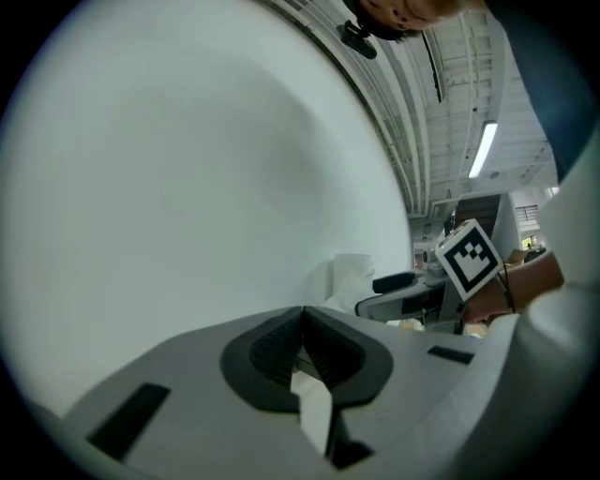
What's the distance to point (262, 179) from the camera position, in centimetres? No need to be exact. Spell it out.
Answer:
seventeen centimetres
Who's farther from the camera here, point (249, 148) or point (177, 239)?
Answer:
point (249, 148)
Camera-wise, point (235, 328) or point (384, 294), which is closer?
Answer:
point (235, 328)
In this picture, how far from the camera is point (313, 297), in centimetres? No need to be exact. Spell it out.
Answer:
twenty-one centimetres
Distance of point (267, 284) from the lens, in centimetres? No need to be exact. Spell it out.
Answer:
sixteen centimetres
